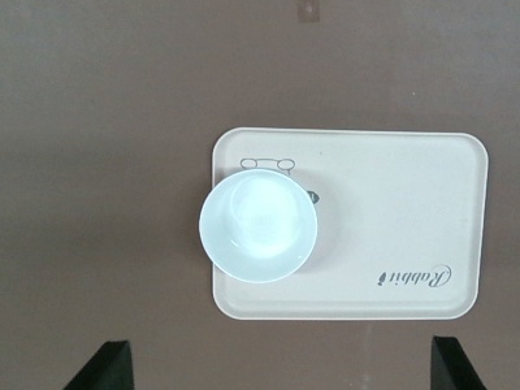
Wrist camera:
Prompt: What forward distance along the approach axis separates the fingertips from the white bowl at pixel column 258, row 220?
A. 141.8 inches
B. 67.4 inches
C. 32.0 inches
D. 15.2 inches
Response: D.

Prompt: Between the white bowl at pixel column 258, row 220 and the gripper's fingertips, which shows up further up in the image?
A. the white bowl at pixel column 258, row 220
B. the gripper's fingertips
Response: A.

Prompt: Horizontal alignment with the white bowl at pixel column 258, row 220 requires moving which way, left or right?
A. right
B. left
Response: B.

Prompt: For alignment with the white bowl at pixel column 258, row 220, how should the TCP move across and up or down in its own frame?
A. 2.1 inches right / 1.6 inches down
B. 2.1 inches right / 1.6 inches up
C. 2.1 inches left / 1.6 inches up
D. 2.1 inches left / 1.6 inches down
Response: D.

